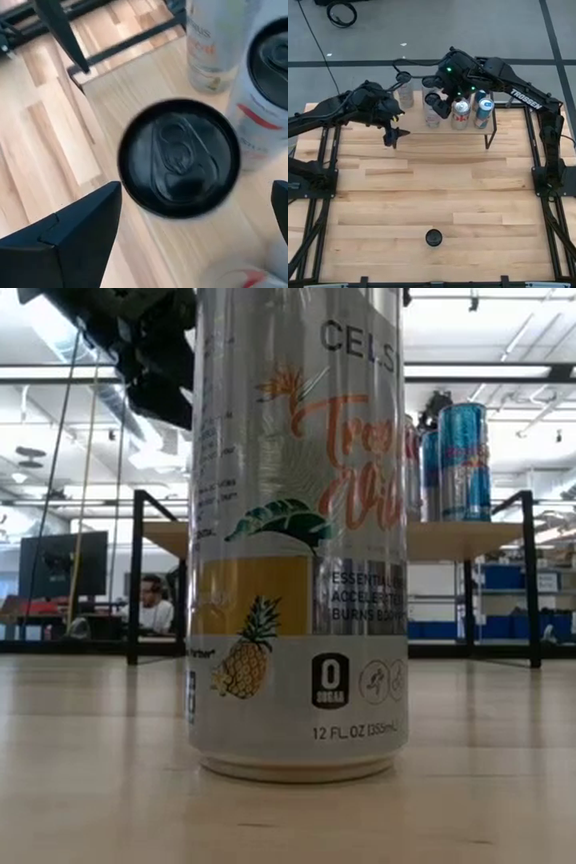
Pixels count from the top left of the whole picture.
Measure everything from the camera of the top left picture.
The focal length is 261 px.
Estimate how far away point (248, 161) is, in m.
0.204
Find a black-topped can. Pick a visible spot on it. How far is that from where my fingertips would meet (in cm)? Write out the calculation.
Where the fingertips would meet: pixel (201, 190), depth ≈ 10.9 cm
Black-topped can: pixel (179, 156), depth ≈ 11.5 cm
Forward = object depth - fingertip depth = 11.5 - 10.9 = 0.6 cm
Right of the fingertips ≈ -0.9 cm
Down from the fingertips ≈ -1.4 cm
Distance = √(forward² + right² + down²) = √(0.6² + (-0.9)² + (-1.4)²) = 1.8 cm
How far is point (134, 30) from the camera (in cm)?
49.9
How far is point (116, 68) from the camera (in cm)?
30.8
